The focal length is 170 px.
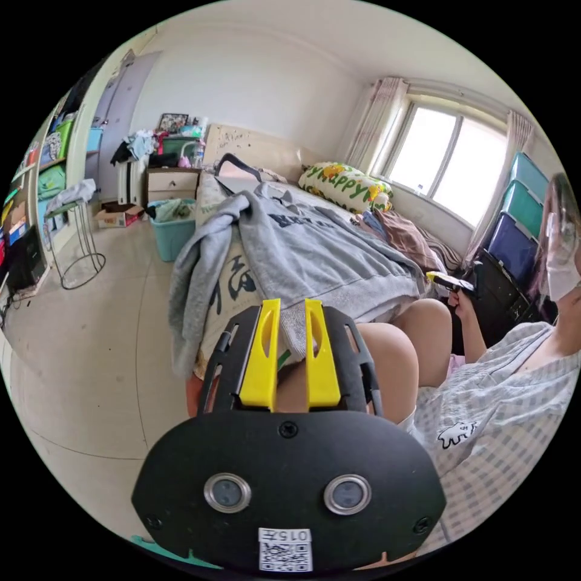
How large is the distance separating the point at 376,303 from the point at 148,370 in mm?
767

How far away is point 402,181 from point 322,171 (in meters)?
1.111

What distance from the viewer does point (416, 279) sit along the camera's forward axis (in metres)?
0.537

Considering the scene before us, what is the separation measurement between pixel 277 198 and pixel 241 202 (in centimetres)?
40.0

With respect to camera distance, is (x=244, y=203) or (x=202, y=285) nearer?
(x=202, y=285)

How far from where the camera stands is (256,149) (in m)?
1.644

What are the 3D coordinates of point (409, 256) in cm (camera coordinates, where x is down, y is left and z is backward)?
(-17.9, -52.5, -65.3)

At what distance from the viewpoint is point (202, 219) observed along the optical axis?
0.446 metres

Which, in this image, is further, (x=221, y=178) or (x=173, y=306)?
(x=221, y=178)

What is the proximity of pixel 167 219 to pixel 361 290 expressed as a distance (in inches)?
41.78

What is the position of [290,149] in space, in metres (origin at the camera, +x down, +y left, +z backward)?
(-2.011, 0.044, -1.822)

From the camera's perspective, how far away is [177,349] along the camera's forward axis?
9.51 inches

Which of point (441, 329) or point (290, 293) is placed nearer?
point (290, 293)

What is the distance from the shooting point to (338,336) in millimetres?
89

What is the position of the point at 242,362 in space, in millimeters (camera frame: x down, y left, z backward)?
(31, 24, -75)

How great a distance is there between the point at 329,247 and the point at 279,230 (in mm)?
132

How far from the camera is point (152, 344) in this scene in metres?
0.534

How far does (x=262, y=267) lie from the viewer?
0.795 ft

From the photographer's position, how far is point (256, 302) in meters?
0.221

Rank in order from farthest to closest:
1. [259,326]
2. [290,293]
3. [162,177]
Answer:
[162,177] → [290,293] → [259,326]

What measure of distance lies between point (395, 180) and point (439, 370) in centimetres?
248.0

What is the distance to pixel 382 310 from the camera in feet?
1.147

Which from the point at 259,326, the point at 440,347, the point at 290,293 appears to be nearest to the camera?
the point at 259,326
